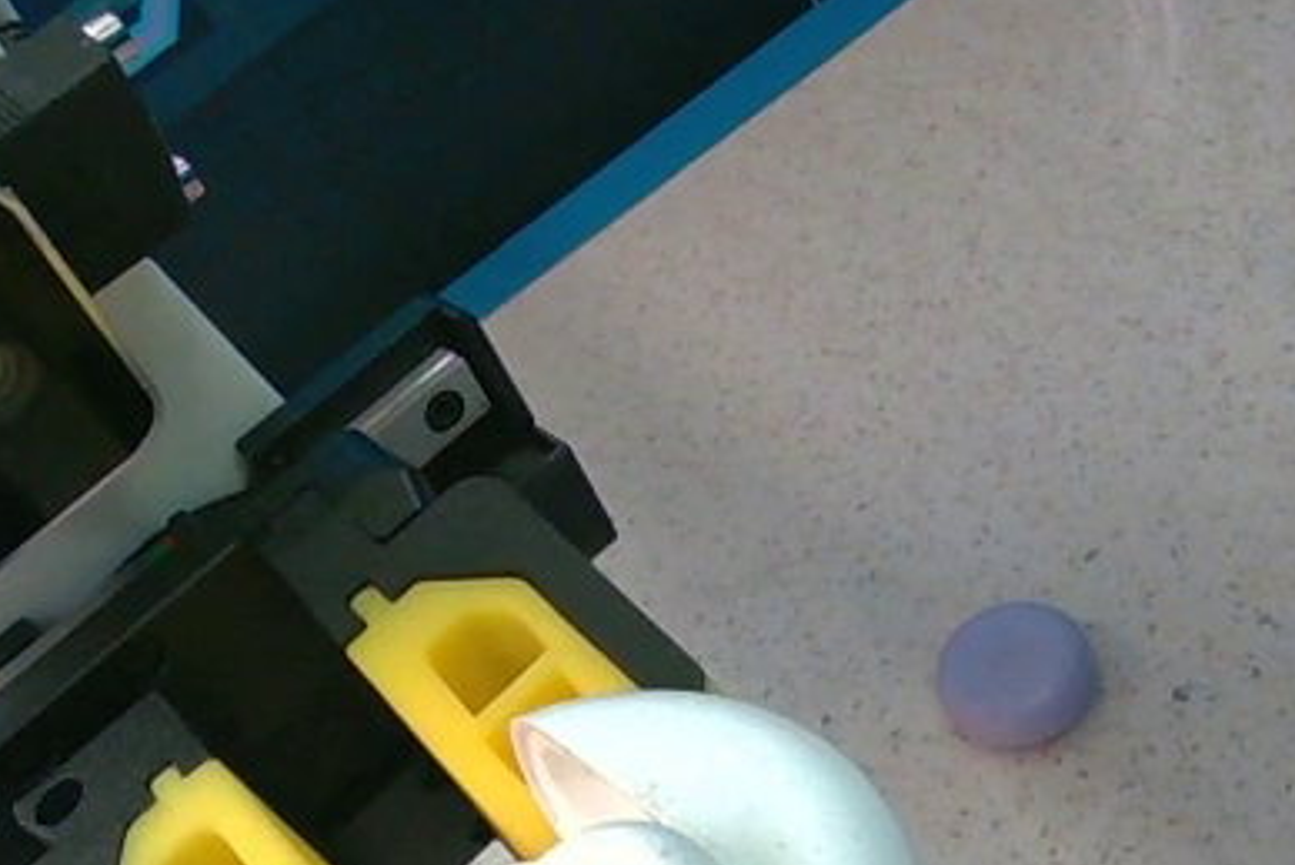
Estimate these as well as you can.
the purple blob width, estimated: 4.8 cm
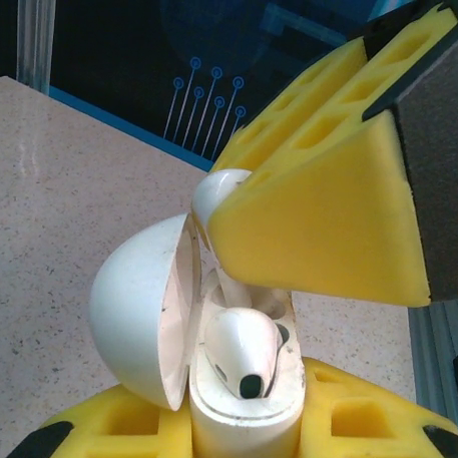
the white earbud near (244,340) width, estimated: 1.2 cm
